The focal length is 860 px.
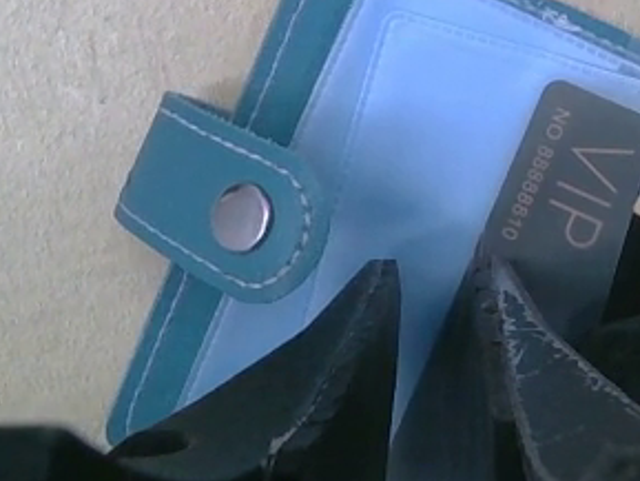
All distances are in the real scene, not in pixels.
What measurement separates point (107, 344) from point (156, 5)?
60mm

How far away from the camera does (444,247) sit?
0.507ft

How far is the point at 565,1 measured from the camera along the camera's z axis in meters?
0.15

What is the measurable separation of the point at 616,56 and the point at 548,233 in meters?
0.03

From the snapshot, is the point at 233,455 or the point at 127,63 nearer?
the point at 233,455

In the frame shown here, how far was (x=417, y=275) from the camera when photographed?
0.512ft

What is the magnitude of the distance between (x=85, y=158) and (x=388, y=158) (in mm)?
52

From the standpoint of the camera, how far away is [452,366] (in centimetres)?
15.7

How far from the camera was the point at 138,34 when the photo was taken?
15.2cm

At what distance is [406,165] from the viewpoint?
0.15 metres

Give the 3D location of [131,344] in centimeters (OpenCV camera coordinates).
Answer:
(-3.2, 1.8, 16.5)

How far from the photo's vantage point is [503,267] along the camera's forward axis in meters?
0.14

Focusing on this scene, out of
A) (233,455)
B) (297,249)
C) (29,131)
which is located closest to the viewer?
(233,455)

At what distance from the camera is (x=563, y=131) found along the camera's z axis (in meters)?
0.15

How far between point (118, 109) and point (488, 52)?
0.213 feet

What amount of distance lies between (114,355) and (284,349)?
2.70 inches

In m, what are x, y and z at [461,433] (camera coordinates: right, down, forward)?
(0.026, 0.035, 0.159)

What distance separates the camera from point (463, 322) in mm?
155

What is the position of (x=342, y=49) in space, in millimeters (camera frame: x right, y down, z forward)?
(4, -33, 150)

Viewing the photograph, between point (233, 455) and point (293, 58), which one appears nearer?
point (233, 455)

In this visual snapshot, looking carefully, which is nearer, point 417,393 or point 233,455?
point 233,455

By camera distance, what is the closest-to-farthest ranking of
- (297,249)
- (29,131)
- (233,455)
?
1. (233,455)
2. (297,249)
3. (29,131)

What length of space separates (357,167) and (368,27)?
2.5cm
